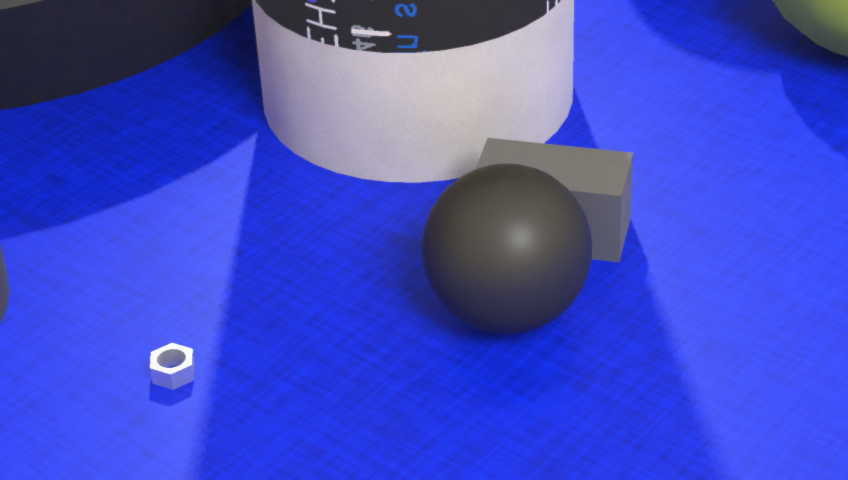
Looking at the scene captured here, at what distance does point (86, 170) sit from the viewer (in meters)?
0.490

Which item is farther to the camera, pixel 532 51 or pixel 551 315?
pixel 532 51

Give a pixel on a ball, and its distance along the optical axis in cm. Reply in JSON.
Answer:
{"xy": [506, 248], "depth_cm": 40.2}

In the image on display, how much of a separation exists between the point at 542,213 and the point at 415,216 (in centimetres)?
6.8

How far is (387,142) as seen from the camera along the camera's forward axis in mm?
472

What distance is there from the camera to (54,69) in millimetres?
505

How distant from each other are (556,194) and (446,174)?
0.072 metres

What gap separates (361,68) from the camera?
0.460 m

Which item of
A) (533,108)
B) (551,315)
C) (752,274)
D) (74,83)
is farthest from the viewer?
(74,83)

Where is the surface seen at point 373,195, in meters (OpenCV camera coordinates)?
(-0.013, -0.012, 0.475)

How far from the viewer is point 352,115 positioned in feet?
1.543

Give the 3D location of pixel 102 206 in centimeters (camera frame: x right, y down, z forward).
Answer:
(-8.5, -0.9, 47.6)

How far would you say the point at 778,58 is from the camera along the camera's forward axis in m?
0.522

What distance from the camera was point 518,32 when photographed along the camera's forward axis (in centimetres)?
46.3

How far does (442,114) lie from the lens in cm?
46.7

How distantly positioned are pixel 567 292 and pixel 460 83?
3.03 inches

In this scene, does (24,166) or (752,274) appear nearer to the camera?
(752,274)

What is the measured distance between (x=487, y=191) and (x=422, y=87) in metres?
0.062
